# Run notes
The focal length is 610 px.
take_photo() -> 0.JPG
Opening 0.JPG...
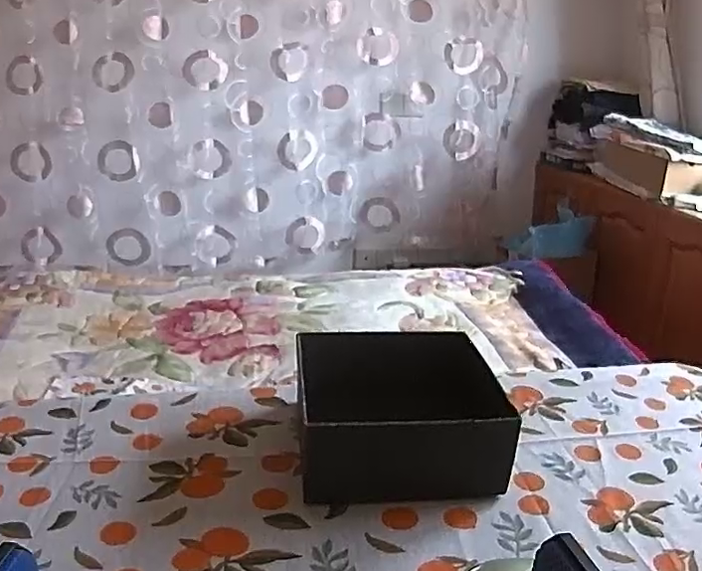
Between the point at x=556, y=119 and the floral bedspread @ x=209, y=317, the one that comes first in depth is the floral bedspread @ x=209, y=317.
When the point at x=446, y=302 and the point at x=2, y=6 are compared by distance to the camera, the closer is the point at x=446, y=302.
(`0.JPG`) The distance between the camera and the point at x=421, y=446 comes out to 1 ft.
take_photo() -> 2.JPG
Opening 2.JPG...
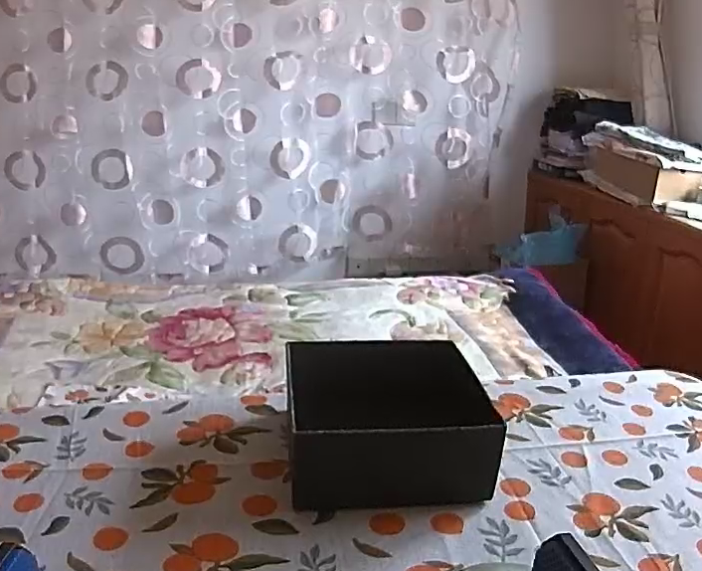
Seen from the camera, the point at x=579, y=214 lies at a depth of 7 ft.
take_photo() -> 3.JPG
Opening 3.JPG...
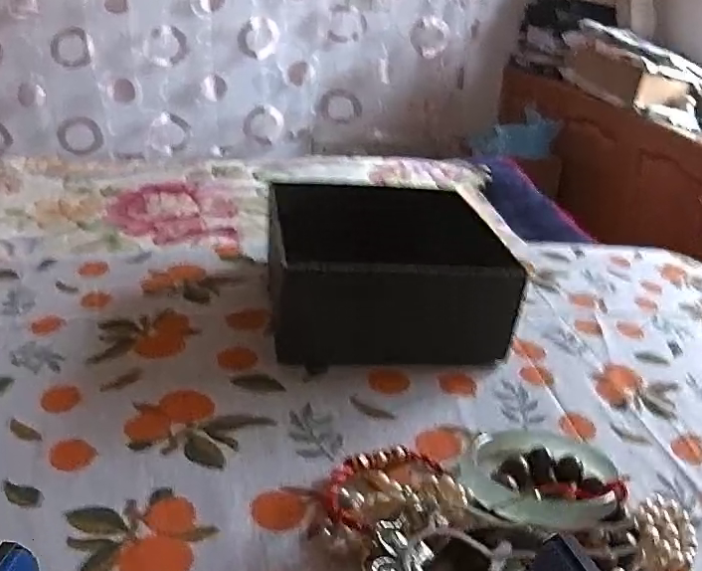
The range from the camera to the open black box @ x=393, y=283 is 1 ft.
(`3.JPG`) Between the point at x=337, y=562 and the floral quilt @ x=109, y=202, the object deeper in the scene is the floral quilt @ x=109, y=202.
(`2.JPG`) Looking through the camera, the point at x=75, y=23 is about 6 ft away.
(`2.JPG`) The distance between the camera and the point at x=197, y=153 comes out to 7 ft.
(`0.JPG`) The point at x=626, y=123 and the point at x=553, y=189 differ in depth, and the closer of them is the point at x=626, y=123.
